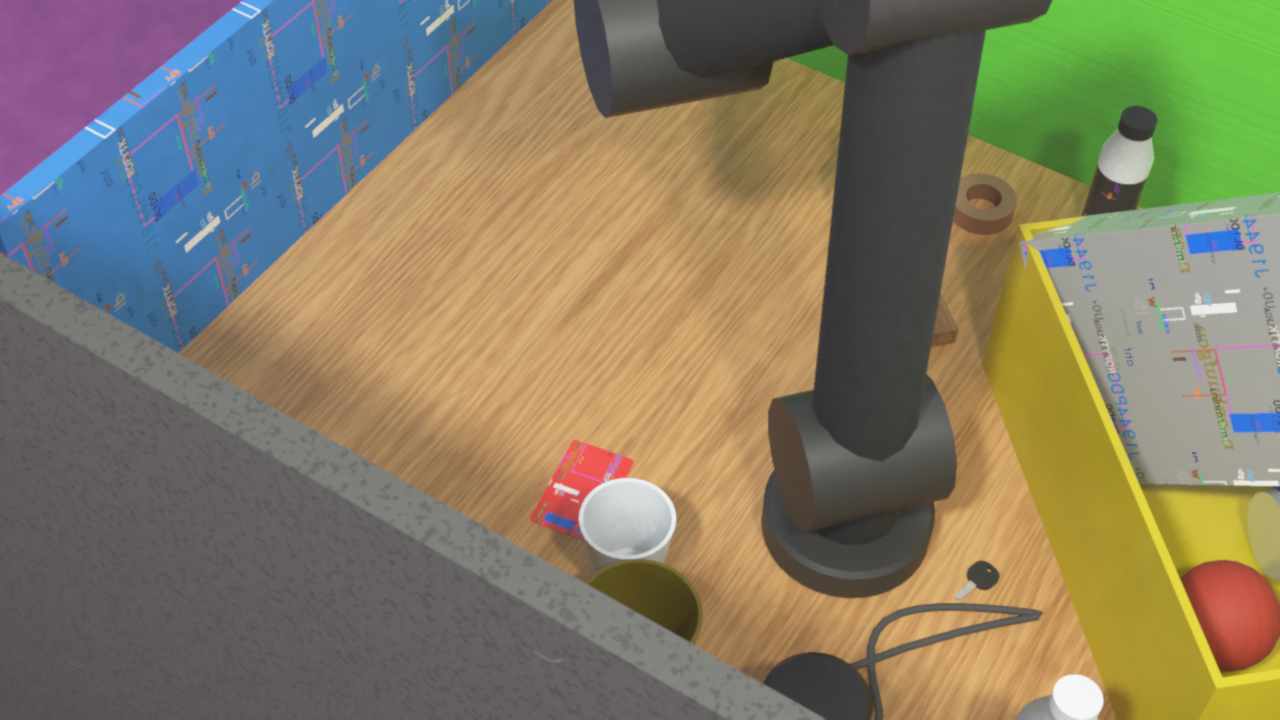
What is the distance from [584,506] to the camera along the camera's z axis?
1245 mm

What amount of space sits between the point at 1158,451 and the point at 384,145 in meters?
0.74

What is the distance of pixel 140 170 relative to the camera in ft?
4.22

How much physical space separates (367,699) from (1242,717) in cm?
58.3

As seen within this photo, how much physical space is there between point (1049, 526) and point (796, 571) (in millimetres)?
204

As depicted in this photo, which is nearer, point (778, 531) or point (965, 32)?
point (965, 32)

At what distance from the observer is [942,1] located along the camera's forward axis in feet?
2.95

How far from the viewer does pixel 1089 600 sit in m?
1.25

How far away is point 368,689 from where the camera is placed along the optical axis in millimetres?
835

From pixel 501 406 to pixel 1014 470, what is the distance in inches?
16.48

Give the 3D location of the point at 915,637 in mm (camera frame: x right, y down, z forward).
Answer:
(205, 207, 1269)

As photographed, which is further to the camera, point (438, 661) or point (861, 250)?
point (861, 250)

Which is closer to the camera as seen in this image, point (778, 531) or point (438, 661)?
point (438, 661)

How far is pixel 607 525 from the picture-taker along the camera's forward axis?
1286 millimetres

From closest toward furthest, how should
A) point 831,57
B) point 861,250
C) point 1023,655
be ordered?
point 861,250 < point 1023,655 < point 831,57

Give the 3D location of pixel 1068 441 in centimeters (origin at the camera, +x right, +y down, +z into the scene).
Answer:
(31.6, 6.0, 125.6)

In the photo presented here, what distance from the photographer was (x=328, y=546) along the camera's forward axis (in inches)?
29.13

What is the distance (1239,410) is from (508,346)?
0.59 meters

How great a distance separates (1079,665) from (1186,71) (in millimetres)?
633

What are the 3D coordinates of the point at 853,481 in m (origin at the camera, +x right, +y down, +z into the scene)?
(0.150, 0.085, 1.198)

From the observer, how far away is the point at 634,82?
3.564 ft

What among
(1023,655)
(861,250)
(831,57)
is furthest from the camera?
(831,57)

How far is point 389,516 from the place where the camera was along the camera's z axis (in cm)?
69.0
